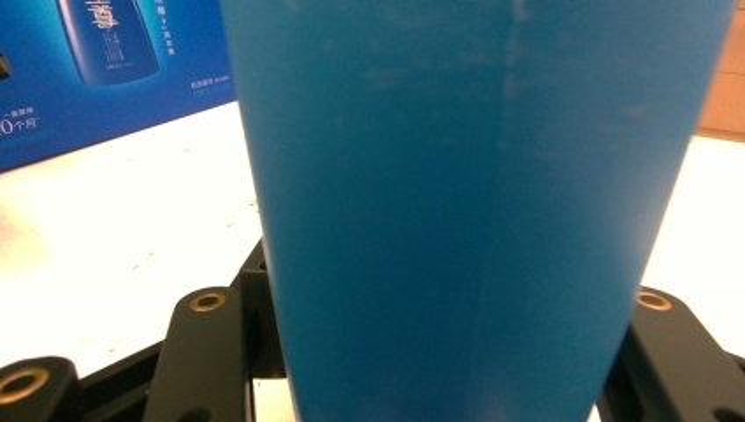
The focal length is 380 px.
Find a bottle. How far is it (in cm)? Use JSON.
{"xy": [104, 23], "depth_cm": 31.2}
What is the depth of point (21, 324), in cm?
16.2
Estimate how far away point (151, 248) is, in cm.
20.5
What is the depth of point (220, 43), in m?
0.41
